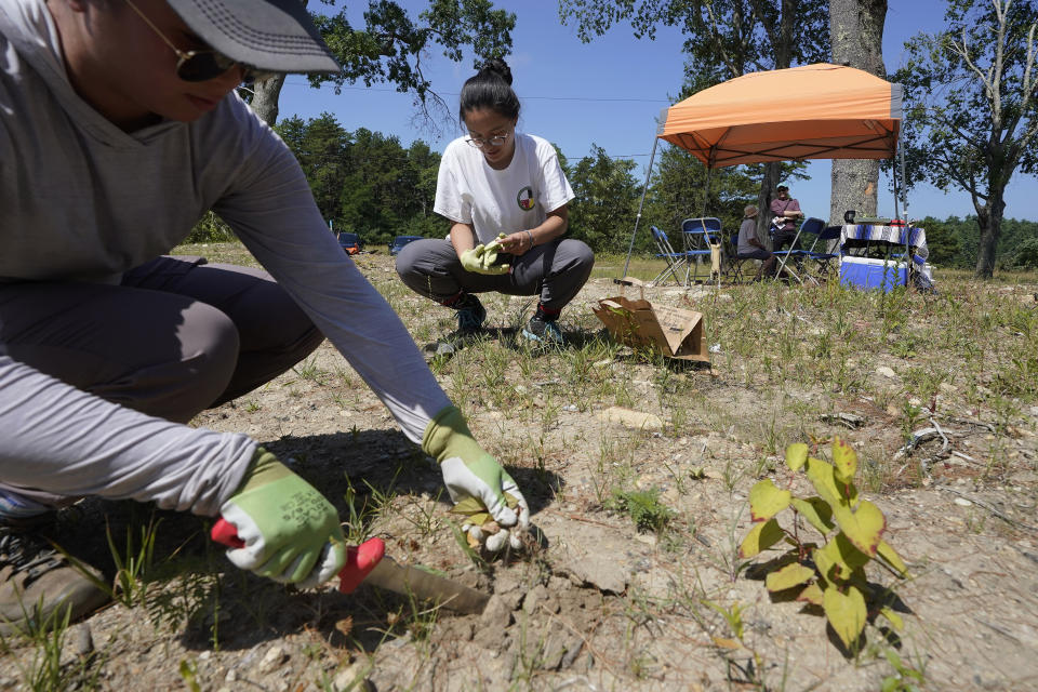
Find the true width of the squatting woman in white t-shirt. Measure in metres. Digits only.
0.65
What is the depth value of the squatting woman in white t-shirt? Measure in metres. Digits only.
2.69
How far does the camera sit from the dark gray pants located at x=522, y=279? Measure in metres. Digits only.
2.71
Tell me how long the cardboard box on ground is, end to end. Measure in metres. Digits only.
0.41
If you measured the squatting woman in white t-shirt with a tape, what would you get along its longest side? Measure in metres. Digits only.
1.01
